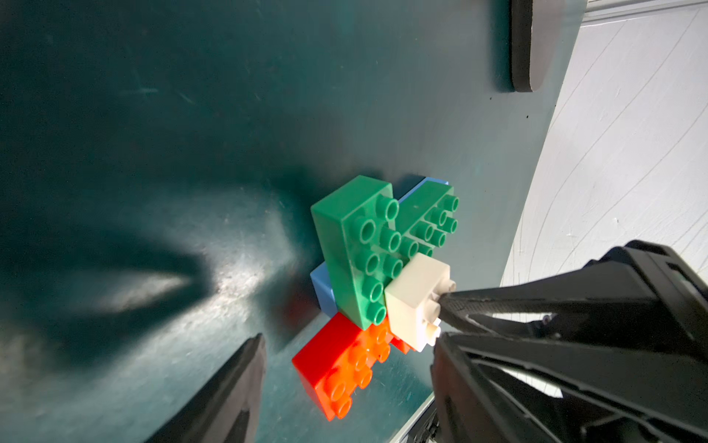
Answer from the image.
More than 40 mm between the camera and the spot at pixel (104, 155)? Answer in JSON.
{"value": true}
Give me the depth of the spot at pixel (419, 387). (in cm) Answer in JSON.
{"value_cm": 33.7}
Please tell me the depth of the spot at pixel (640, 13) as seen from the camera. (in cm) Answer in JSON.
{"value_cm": 48.9}
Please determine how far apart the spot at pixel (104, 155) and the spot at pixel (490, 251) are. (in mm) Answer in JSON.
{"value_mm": 484}
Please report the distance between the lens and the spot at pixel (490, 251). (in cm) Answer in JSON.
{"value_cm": 43.2}
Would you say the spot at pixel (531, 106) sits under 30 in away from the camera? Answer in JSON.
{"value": true}
